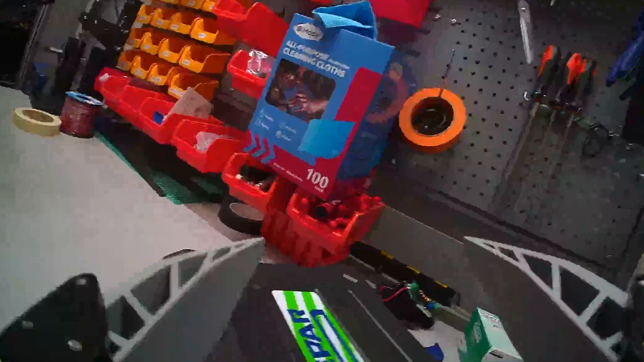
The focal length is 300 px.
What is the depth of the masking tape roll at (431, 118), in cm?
55.8
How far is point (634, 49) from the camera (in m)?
0.374
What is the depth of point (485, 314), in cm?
45.1
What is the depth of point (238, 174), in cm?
49.7
